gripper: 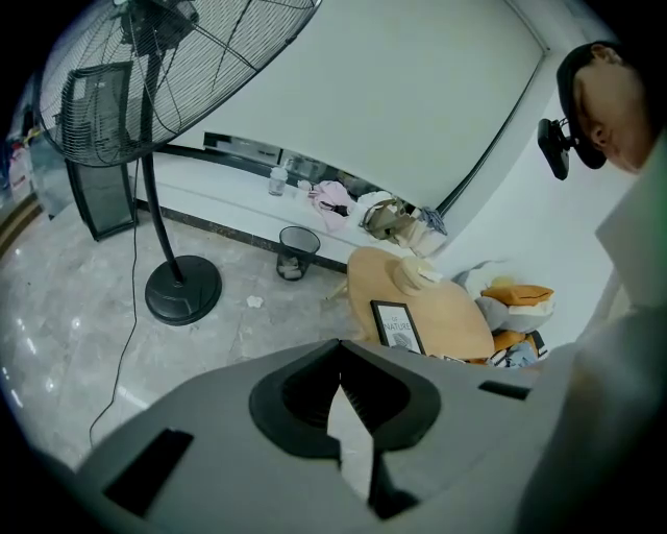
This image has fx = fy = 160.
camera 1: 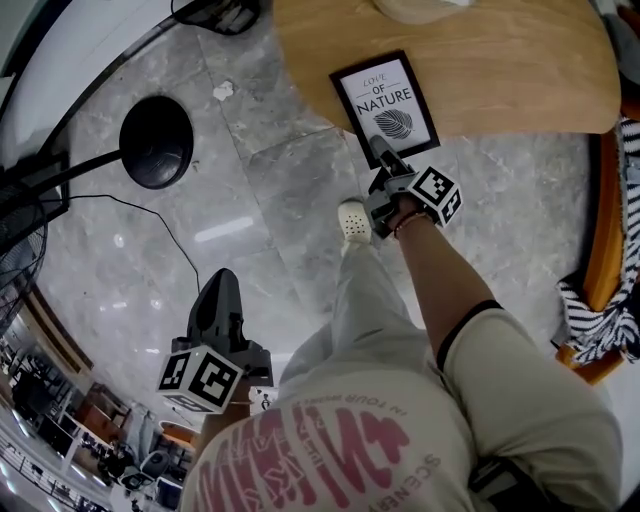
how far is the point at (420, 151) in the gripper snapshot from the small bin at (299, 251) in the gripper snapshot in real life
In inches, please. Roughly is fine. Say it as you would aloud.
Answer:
thirty-eight inches
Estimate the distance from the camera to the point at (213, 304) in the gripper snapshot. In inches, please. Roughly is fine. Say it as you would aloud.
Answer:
twenty-five inches
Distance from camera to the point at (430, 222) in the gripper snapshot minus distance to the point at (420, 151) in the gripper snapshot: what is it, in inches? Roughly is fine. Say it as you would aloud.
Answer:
eight inches
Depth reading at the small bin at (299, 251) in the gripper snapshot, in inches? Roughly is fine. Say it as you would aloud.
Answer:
thirty-four inches
